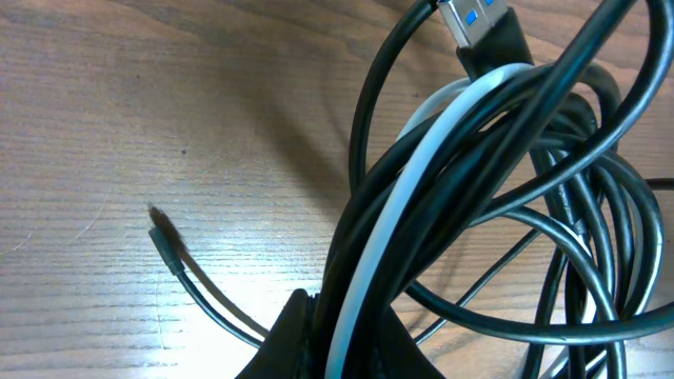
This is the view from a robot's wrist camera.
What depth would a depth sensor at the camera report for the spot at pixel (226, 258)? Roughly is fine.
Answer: 0.19 m
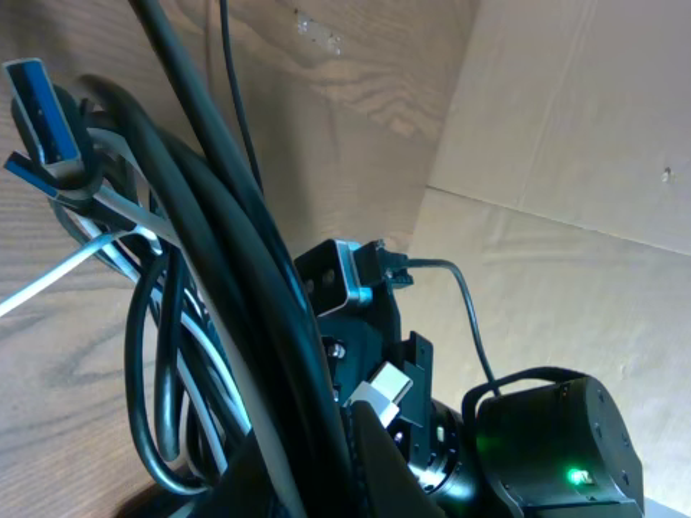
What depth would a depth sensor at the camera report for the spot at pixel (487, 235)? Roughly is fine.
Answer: 0.88 m
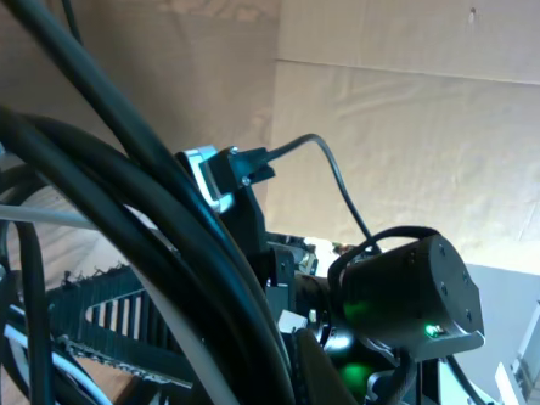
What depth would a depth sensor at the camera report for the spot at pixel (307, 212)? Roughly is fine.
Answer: 0.96 m
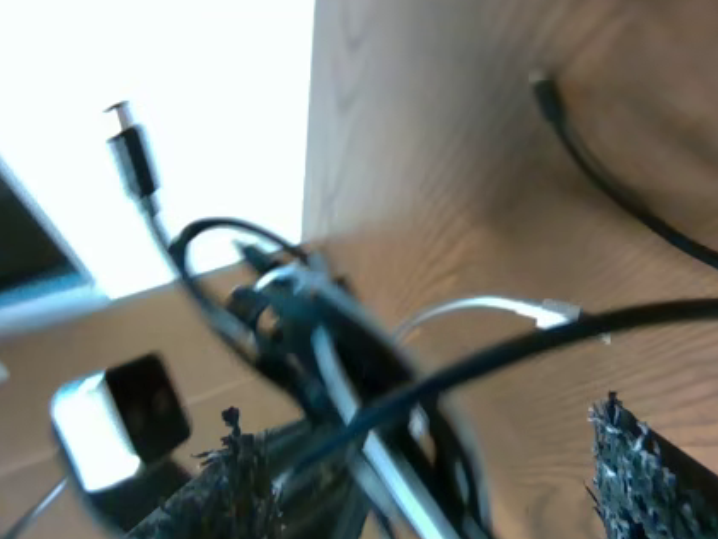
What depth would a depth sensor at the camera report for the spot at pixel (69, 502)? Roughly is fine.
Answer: 0.87 m
